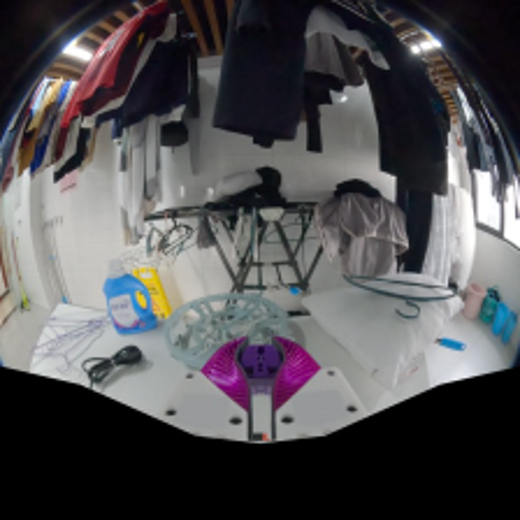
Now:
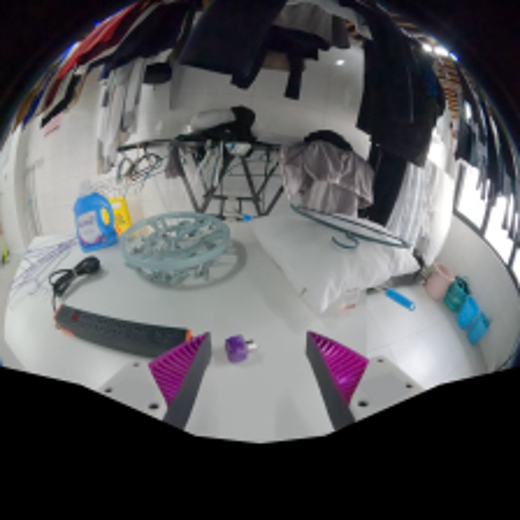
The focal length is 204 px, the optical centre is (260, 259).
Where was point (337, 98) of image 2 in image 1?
[353, 141]
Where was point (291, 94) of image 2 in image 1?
[313, 146]
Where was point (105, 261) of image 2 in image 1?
[147, 350]
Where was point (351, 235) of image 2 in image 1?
[410, 300]
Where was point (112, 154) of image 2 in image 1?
[139, 224]
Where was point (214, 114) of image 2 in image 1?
[240, 178]
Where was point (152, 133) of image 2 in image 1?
[176, 199]
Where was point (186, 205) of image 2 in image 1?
[222, 274]
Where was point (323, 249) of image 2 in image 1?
[389, 324]
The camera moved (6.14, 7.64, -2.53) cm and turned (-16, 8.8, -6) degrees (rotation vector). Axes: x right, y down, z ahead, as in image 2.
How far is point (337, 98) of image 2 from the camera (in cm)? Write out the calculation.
Match in image 1: (353, 141)
Lens distortion: too large to triangulate
Depth by eye ≈ 121.8 cm
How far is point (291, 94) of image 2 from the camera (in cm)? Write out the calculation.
Match in image 1: (313, 146)
Lens distortion: too large to triangulate
Depth by eye ≈ 85.0 cm
